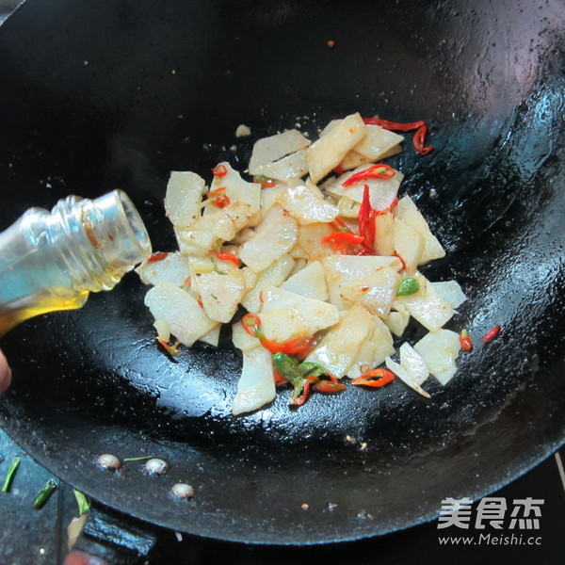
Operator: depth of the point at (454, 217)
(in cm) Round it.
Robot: 50 centimeters
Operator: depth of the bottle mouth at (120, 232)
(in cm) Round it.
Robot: 36 centimeters
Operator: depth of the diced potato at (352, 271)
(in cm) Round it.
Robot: 47 centimeters
